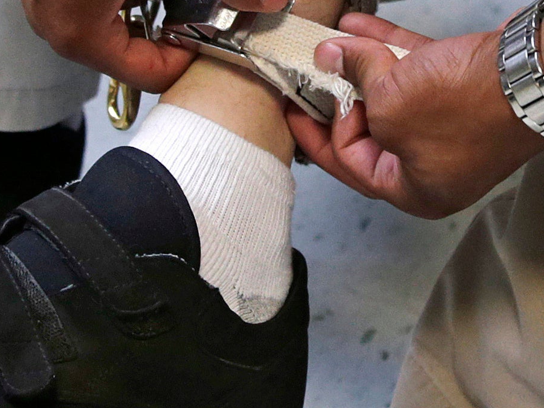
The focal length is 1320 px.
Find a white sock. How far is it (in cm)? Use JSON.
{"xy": [229, 206], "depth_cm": 63.3}
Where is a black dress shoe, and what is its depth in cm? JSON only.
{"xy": [18, 378], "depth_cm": 57.6}
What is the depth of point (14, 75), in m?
0.753
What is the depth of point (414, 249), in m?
0.930
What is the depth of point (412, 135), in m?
0.575
